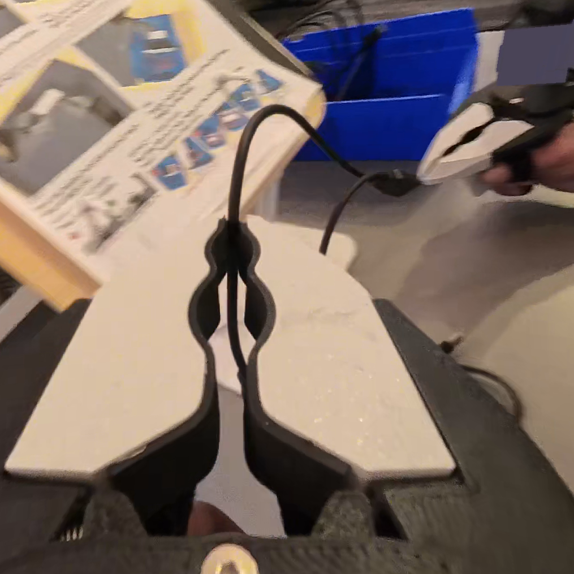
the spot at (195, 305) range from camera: 3.6 in.
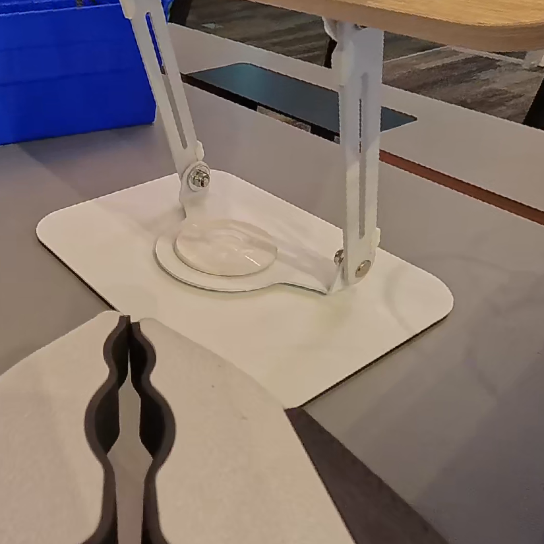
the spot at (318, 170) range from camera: 18.6 in.
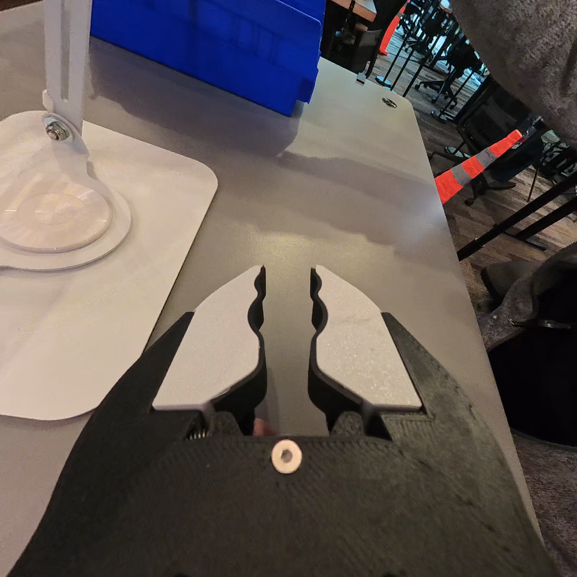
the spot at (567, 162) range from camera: 125.0 in.
